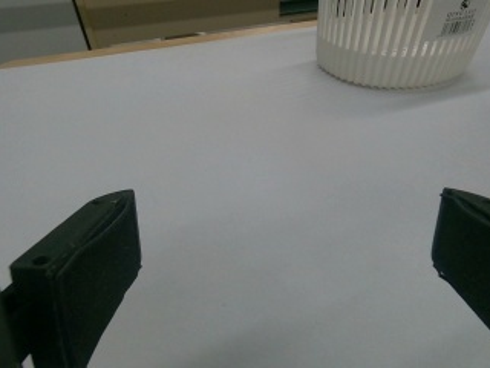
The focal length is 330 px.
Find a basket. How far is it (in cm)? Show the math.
Position in the image: (401, 40)
Endpoints: (317, 44), (478, 44)
Size in the image = 478 - 317 = 161 px
Actual size ≈ 13.7 cm
Distance from the camera = focal length * actual size / size in the image = 330 * 13.7 / 161 = 28.1 cm
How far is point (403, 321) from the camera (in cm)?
13.4
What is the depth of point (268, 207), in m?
0.186
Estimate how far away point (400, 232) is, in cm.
17.0
